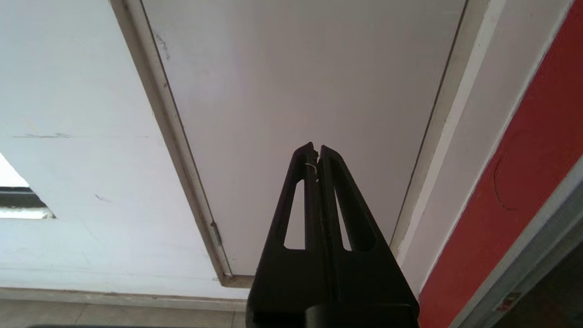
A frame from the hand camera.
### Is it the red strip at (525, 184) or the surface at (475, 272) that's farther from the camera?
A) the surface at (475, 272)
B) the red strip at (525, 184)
A

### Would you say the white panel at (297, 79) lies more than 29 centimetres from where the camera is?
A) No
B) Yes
B

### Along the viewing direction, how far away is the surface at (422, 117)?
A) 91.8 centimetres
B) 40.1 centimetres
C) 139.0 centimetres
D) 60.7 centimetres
D

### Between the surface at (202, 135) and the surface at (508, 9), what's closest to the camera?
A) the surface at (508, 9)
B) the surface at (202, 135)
A

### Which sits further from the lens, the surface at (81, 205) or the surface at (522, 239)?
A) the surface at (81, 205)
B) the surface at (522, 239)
A

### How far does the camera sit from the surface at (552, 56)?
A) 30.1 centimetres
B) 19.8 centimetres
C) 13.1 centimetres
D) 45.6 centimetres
D

